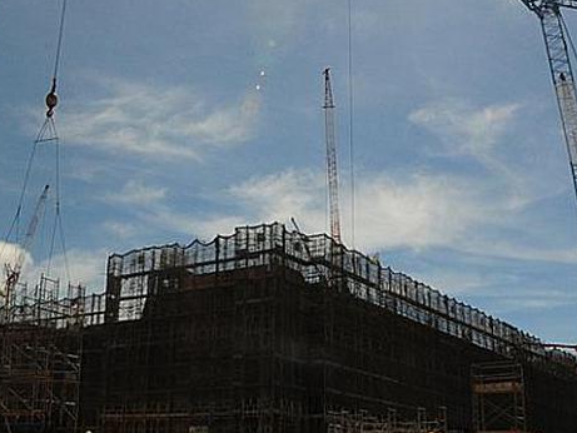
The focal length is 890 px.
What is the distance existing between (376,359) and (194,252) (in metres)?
13.9

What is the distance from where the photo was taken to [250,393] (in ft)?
164

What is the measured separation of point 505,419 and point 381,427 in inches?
939

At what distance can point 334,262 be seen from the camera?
56061mm

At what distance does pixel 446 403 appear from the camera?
6891 cm

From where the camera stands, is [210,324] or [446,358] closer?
[210,324]

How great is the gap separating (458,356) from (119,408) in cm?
2950

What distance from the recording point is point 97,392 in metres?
58.0

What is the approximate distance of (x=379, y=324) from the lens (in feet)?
198

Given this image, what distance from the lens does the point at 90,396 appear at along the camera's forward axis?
2297 inches

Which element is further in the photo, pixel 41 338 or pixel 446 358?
pixel 446 358

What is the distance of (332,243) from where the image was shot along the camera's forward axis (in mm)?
56212

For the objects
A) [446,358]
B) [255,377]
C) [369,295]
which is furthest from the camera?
[446,358]

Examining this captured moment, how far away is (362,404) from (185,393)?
11.1 m

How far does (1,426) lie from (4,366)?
28.2 feet

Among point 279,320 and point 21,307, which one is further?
point 21,307

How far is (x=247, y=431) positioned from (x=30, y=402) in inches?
612

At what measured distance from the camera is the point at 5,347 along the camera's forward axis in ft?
186

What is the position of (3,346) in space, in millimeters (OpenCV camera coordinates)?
(-18885, 8599, 58665)

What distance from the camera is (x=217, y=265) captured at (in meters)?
53.8

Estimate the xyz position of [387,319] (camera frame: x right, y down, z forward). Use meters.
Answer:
(6.64, 6.97, 61.46)

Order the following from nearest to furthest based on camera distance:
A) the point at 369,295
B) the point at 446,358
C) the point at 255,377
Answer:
the point at 255,377
the point at 369,295
the point at 446,358

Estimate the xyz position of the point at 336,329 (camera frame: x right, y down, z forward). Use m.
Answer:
(2.85, 6.87, 55.02)
